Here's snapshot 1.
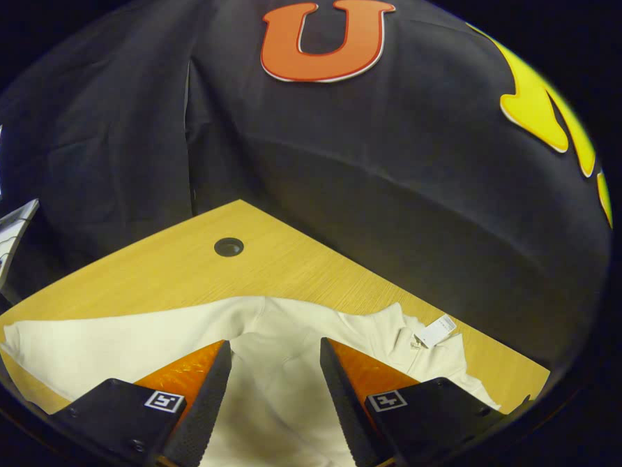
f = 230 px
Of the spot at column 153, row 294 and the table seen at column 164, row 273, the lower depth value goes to the spot at column 153, row 294.
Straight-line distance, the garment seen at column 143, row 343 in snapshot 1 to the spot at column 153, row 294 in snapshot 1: 104 mm.
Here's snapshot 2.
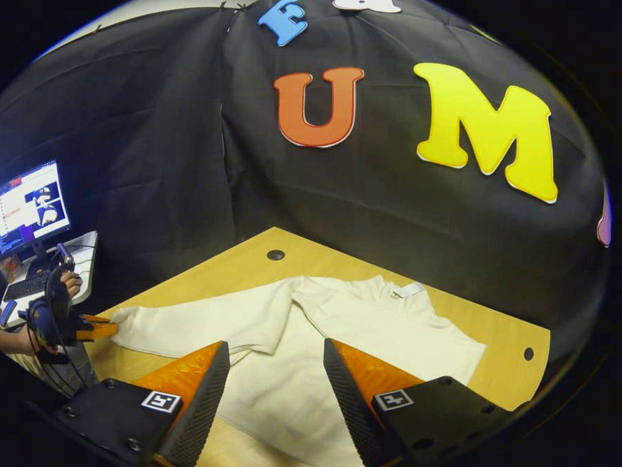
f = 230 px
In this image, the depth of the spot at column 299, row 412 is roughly 229 mm.
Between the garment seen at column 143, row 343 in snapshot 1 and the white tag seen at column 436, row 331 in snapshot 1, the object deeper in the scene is the white tag.
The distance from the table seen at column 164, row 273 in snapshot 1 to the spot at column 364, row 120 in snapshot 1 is 425 mm.
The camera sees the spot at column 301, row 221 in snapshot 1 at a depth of 469 mm.
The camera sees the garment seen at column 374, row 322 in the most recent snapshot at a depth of 432 mm.
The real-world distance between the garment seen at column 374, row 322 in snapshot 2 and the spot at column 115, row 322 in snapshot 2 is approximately 575 mm.
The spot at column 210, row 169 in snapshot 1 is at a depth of 588 mm.
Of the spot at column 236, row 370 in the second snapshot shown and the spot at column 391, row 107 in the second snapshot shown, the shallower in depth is the spot at column 236, row 370 in the second snapshot shown.
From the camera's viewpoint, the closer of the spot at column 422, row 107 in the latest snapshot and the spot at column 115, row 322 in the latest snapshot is the spot at column 115, row 322 in the latest snapshot.
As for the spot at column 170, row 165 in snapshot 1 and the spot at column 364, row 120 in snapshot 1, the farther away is the spot at column 170, row 165 in snapshot 1.
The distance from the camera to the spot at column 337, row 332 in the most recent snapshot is 399 mm.
